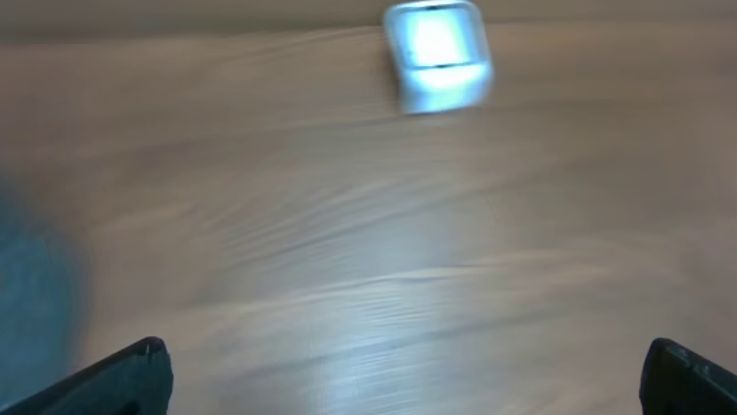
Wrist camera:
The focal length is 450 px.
<question>Who's farther from the camera here, the point at (258, 190) or the point at (686, 117)? Tell me briefly.</question>
<answer>That's the point at (686, 117).</answer>
<question>The point at (437, 174): less than 0.3 m from camera? Answer yes or no.</question>
<answer>no</answer>
<question>Distance of the point at (686, 117) relative to the point at (495, 156)? Tell me briefly.</question>
<answer>~0.341 m</answer>
<question>Do you think the point at (495, 156) or the point at (99, 298) is closer to the camera? Tell me briefly.</question>
<answer>the point at (99, 298)</answer>
<question>Depth reading at the point at (142, 250)? Tell me briefly.</question>
<answer>0.501 m from the camera.</answer>
